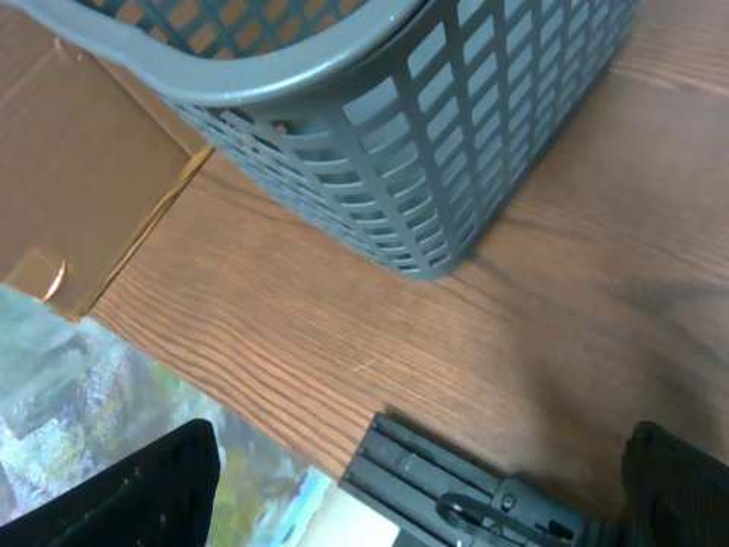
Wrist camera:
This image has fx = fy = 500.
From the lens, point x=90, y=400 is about 625 mm away.
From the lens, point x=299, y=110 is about 204 mm away.
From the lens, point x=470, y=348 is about 395 mm away.
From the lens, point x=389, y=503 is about 350 mm away.
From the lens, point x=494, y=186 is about 368 mm away.
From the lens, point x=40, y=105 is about 460 mm away.
